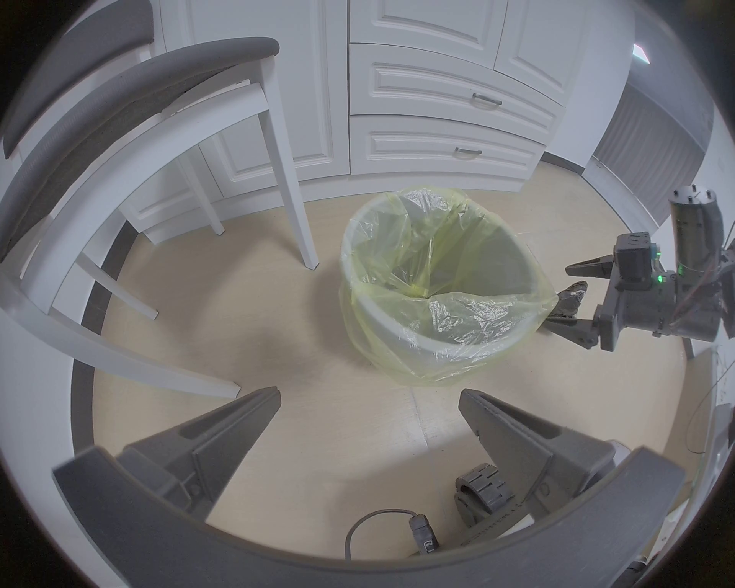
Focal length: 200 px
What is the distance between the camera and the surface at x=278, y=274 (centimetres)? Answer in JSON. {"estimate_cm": 46.6}
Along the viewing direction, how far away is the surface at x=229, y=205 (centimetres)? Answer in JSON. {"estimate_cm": 52.9}
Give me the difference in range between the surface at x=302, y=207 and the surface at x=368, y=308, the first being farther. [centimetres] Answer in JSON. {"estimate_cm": 17.5}
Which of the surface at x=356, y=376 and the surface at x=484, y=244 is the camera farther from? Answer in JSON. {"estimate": "surface at x=356, y=376"}
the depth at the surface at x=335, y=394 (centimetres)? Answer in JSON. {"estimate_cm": 34.1}
